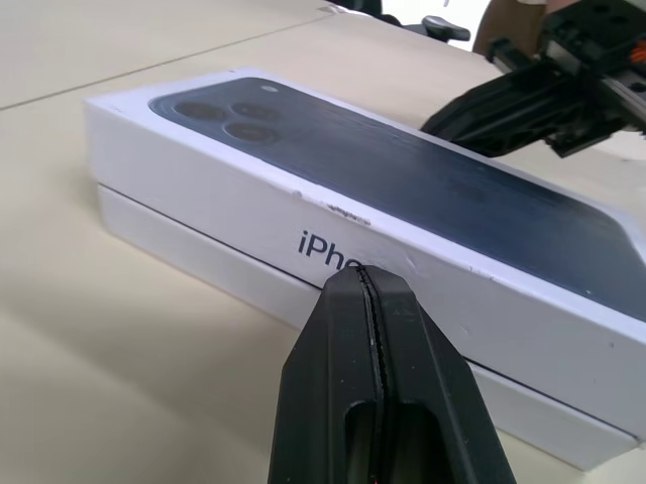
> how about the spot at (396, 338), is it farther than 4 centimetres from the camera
Yep.
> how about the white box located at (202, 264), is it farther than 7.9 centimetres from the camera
Yep.
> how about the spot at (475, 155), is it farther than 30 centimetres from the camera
Nope.
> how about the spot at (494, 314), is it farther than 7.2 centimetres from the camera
Yep.
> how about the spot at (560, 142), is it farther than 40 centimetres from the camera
Nope.
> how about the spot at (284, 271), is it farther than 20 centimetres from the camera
Nope.
